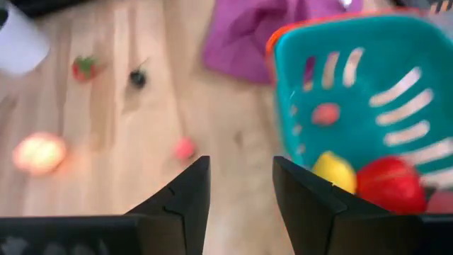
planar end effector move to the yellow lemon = 3.9 inches to the right, then 2.7 inches down
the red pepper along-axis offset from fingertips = 3.3 inches
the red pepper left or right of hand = Right
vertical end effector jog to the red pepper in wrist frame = 2.7 inches down
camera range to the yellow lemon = 9.2 inches
